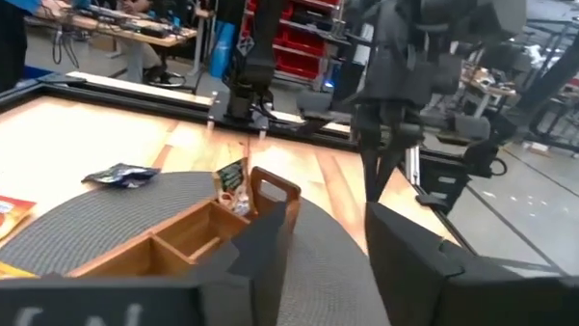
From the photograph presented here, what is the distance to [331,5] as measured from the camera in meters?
3.772

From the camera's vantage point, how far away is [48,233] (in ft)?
1.019

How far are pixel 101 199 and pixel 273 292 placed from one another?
367mm

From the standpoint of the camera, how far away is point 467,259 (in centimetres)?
6.4

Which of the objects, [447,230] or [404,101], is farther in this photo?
[447,230]

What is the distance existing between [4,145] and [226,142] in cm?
31.4

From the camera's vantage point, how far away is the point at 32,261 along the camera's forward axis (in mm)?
280

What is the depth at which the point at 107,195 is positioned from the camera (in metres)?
0.382

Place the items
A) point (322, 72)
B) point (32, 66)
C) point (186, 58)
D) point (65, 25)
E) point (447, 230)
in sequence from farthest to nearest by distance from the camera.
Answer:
1. point (322, 72)
2. point (186, 58)
3. point (32, 66)
4. point (65, 25)
5. point (447, 230)

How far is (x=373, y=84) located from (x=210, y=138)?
1.238ft

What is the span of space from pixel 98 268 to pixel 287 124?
50.0cm

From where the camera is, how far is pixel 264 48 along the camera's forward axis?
576mm

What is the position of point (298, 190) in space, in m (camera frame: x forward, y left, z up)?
(0.374, -0.011, -0.033)

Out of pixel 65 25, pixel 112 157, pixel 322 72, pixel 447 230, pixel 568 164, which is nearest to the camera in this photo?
pixel 112 157

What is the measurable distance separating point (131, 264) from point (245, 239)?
233 mm

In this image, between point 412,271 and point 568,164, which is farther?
point 568,164

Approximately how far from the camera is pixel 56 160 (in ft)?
1.387

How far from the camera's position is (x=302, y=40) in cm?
394.8

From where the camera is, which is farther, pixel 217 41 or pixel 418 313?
pixel 217 41

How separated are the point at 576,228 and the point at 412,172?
3094 millimetres

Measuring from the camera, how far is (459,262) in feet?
0.208

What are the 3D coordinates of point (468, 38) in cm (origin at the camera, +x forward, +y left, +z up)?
(26.1, -15.4, 10.7)

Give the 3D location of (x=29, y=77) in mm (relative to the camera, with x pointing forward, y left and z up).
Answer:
(2415, 1980, 650)
